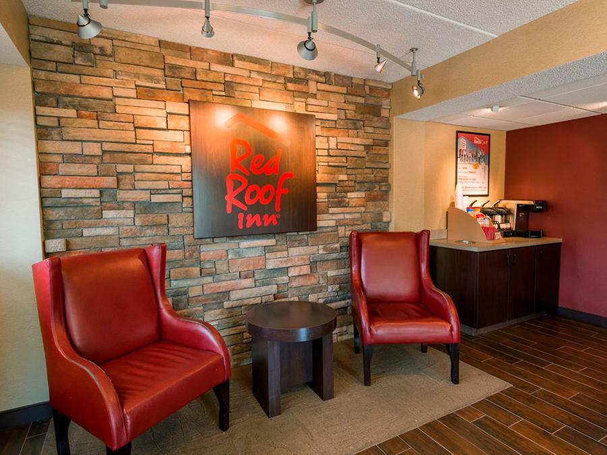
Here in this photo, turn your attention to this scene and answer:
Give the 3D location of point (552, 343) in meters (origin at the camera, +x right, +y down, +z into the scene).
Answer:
(2.33, 1.09, 3.35)

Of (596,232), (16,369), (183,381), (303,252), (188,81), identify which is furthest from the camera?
(596,232)

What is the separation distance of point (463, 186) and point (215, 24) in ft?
10.8

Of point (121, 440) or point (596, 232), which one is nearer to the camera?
point (121, 440)

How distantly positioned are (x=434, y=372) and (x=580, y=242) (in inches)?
101

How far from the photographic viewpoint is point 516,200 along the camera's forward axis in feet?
14.4

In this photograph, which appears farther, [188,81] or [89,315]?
[188,81]

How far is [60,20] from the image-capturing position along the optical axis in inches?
88.2

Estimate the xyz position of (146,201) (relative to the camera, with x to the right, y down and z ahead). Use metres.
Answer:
(-1.12, -0.19, 2.55)

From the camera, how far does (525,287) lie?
3.83m

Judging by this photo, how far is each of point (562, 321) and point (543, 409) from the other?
2091 mm

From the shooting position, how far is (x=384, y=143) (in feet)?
11.9

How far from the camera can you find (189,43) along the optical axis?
102 inches

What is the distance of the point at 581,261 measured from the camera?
3988mm

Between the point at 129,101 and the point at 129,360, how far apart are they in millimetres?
1691

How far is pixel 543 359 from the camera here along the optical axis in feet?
9.87

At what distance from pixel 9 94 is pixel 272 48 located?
5.58 feet

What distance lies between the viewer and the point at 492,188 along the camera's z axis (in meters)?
4.59

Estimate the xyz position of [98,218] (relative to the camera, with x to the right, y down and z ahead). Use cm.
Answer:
(-139, -6, 241)

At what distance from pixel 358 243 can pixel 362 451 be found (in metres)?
1.64

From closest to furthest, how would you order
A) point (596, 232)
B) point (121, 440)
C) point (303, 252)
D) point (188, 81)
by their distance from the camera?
point (121, 440) < point (188, 81) < point (303, 252) < point (596, 232)

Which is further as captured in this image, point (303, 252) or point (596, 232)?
point (596, 232)

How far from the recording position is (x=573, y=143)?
3.99 metres
